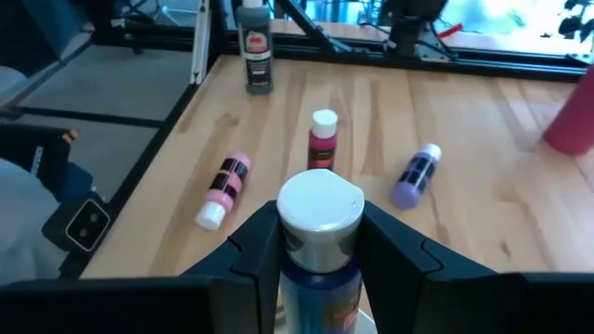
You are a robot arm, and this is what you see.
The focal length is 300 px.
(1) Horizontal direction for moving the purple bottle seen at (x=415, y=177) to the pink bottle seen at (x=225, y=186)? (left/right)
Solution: left
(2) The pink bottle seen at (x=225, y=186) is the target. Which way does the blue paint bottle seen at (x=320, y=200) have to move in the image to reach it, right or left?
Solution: left
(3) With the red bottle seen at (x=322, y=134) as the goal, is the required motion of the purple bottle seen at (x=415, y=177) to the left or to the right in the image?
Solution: left
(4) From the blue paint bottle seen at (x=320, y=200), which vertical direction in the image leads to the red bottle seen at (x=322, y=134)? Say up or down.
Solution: up
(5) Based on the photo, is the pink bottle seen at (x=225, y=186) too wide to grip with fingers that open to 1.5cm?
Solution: yep
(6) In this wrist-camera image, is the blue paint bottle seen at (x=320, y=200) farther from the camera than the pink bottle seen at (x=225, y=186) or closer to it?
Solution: closer
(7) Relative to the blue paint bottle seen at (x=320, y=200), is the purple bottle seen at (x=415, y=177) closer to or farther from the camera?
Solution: farther
